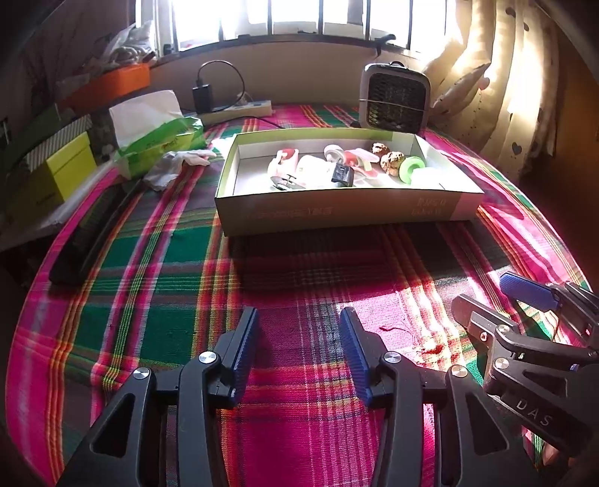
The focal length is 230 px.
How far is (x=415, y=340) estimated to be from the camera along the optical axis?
0.115 meters

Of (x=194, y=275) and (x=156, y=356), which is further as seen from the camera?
(x=194, y=275)

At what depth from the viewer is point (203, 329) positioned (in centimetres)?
12.2

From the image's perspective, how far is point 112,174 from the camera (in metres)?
0.283

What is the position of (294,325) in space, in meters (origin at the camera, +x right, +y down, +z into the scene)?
(-0.003, 0.039, 0.124)

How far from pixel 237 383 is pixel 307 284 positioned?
0.269 feet

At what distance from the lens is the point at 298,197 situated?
5.93 inches

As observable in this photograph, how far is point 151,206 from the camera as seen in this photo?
8.18 inches

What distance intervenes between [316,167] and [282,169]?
34mm

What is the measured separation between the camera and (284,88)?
518 mm

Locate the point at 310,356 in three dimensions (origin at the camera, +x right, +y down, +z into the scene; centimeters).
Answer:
(0.6, 5.3, 11.2)

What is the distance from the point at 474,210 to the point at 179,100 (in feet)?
2.365

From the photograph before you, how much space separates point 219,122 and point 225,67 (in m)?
0.232

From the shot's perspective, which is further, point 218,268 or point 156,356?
point 218,268

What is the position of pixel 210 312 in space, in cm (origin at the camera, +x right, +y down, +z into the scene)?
(-5.3, 3.5, 12.9)

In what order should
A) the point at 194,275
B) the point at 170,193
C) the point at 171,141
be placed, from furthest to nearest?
the point at 171,141
the point at 170,193
the point at 194,275

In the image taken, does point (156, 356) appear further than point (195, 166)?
No

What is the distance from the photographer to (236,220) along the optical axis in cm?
15.8

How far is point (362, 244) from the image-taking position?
0.167m

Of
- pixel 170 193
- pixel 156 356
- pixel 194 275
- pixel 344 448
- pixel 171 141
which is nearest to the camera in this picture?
pixel 344 448

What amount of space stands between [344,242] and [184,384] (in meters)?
0.139

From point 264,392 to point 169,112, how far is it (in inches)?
14.82

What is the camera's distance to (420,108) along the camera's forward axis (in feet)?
0.901
